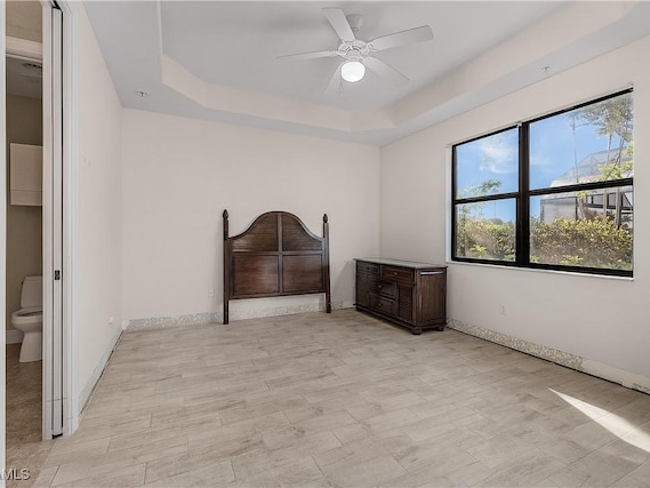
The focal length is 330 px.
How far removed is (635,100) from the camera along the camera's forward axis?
263cm

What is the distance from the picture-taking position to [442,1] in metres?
2.59

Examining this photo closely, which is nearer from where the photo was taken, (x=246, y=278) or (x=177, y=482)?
(x=177, y=482)

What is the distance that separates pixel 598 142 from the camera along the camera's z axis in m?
2.96

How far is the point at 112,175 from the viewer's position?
3.25 m

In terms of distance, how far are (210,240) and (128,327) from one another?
1.44 metres

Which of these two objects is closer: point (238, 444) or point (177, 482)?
point (177, 482)

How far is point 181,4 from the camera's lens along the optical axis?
2.53 m

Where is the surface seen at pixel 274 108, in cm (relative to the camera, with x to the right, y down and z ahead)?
(-67, -180, 435)

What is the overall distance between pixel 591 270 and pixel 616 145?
1066mm

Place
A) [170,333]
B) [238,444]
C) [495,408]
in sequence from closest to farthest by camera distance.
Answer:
[238,444] → [495,408] → [170,333]

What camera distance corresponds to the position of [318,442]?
187cm

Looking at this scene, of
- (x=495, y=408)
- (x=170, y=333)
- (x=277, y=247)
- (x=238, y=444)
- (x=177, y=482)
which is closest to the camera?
(x=177, y=482)

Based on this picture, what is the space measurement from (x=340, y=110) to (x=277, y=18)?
2135 mm

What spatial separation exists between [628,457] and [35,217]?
17.6ft

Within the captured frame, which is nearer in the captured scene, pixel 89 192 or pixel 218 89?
pixel 89 192

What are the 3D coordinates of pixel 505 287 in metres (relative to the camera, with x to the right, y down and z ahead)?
(1.94, 0.47, 3.61)

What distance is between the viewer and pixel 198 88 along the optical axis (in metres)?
3.80

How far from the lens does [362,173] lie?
18.0ft

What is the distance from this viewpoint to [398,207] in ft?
17.1

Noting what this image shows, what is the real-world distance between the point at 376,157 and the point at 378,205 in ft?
2.66

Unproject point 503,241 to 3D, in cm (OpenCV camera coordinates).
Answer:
(200, -3, 377)

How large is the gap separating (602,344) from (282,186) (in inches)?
155
